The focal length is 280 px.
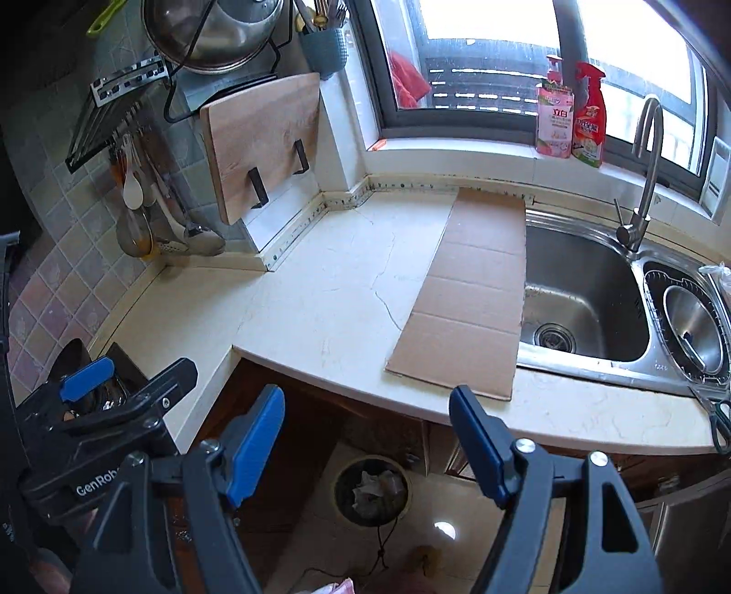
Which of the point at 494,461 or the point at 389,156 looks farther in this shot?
the point at 389,156

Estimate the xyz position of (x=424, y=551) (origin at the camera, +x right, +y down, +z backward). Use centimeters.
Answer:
(19.9, 82.2, -69.3)

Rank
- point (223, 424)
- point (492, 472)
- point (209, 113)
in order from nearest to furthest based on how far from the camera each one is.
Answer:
1. point (492, 472)
2. point (209, 113)
3. point (223, 424)

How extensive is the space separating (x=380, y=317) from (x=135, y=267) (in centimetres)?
81.5

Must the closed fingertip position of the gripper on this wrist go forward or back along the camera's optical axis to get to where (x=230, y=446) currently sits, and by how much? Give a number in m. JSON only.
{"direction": "back", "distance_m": 0.051}

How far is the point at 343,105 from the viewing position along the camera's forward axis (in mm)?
545

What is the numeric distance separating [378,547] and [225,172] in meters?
1.145

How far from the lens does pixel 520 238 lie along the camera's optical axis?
0.471 meters

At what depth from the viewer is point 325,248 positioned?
58.0 cm

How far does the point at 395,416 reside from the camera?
385 mm

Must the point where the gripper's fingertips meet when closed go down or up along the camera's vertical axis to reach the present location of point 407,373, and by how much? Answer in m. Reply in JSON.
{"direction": "down", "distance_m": 0.039}

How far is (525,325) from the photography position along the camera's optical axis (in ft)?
1.954

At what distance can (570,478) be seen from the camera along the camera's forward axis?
0.060 m

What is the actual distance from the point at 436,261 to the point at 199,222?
1.693 ft

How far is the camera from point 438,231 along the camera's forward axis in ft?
1.771

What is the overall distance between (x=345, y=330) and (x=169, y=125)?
1.695 ft

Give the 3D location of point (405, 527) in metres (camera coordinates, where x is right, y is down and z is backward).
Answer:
(0.137, 0.751, -0.767)

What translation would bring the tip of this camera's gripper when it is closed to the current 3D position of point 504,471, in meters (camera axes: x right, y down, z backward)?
(0.041, 0.011, 0.061)

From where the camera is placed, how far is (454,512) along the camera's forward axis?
2.509ft

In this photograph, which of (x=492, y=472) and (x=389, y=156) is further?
(x=389, y=156)

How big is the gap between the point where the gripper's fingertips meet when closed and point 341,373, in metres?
0.256

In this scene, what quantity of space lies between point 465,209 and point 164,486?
65.1 cm

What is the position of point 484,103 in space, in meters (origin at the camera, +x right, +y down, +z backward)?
(0.621, -1.102, -1.062)

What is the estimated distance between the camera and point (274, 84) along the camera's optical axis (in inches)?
13.43

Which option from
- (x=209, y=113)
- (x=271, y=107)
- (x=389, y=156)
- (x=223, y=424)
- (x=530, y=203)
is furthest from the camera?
(x=389, y=156)

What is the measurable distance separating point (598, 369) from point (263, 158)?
64.5 centimetres
